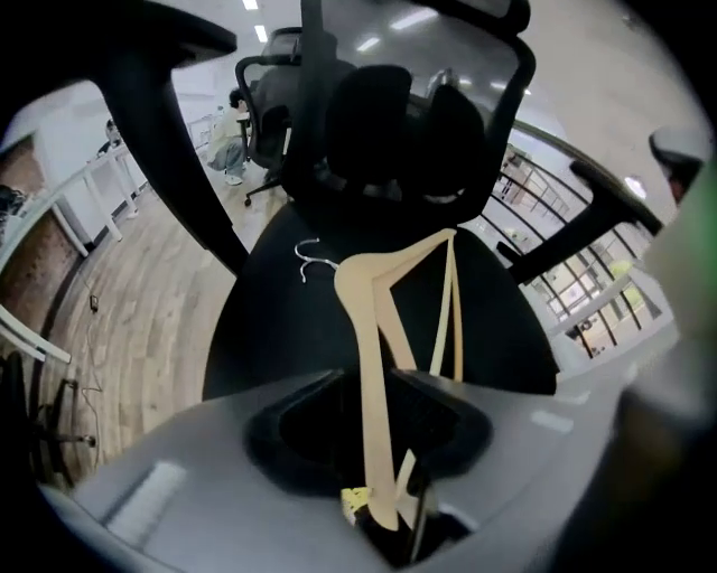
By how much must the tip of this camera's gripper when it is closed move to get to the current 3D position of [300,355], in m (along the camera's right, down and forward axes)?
(-0.081, 0.027, 0.069)

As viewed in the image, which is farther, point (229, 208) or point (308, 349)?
point (229, 208)

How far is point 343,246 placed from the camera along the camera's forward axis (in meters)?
0.293

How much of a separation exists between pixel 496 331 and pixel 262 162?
1.243 m

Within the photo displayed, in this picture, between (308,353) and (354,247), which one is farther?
(354,247)

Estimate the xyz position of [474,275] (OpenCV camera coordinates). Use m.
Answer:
(0.220, -0.019, 0.302)

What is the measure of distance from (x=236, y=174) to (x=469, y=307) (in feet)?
6.973

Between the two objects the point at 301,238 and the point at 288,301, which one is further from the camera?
the point at 301,238

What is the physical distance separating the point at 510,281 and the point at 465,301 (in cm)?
16.4

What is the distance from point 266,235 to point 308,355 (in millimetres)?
239

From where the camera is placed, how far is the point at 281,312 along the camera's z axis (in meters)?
0.206

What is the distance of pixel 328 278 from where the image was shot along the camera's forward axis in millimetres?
247

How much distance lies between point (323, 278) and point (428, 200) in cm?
32.1

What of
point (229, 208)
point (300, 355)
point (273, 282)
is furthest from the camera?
point (229, 208)

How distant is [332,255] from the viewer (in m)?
0.276

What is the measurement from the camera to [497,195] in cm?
299.0

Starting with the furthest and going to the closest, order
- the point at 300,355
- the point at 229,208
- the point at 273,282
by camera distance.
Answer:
the point at 229,208, the point at 273,282, the point at 300,355

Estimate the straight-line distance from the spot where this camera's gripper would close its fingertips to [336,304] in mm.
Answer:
125

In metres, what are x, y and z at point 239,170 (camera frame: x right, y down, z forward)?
(-1.259, -1.160, 1.270)

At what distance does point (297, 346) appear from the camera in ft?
0.606

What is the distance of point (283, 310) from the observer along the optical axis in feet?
0.683

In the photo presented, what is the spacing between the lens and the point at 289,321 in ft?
0.658

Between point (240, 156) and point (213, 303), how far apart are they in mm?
1519

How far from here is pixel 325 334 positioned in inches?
7.79

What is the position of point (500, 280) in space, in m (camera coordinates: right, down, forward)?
(0.292, -0.011, 0.305)
